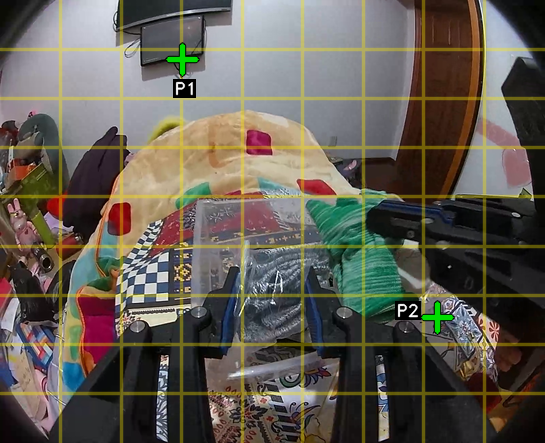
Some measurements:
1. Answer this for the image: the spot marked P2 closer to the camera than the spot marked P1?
Yes.
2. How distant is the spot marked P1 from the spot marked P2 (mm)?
1543 millimeters.
